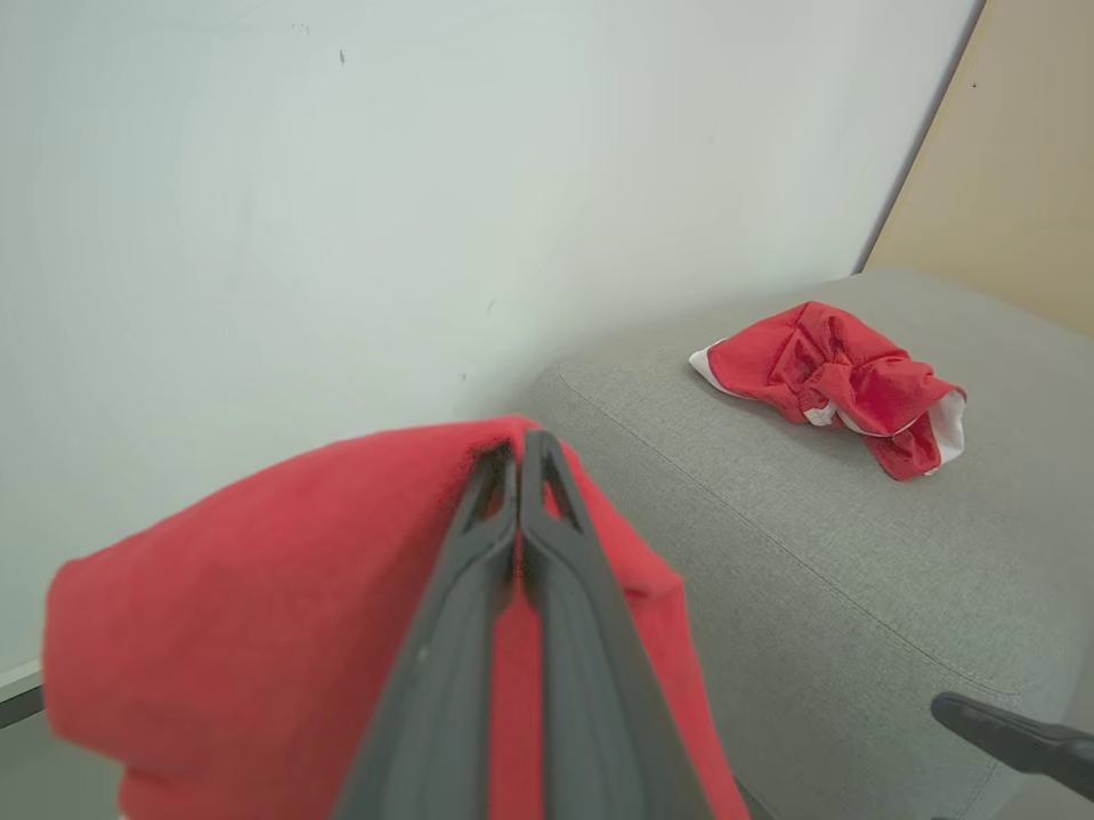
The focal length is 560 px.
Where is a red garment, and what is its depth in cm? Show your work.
Position in the image: (808, 362)
Endpoints: (816, 424), (866, 325)
Span in the image = √((866 − 816)² + (424 − 325)²) = 111 px
Actual span ≈ 10.7 cm
Depth = focal length × actual span / span in the image = 560 × 10.7 / 111 = 54.0 cm
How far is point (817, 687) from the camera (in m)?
0.428
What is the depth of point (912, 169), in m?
1.264
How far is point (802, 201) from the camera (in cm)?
105.7
